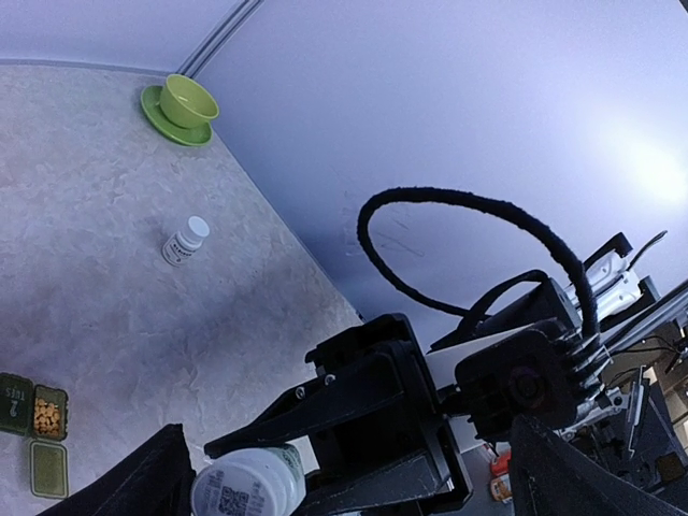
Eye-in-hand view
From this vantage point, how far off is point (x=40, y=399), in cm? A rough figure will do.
about 20 centimeters
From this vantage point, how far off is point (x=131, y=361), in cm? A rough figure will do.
about 30 centimeters
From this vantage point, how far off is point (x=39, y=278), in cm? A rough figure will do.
about 26 centimeters
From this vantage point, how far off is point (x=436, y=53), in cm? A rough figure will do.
about 60 centimeters
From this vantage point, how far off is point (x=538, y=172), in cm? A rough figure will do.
about 61 centimeters
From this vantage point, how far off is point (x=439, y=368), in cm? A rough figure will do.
about 17 centimeters
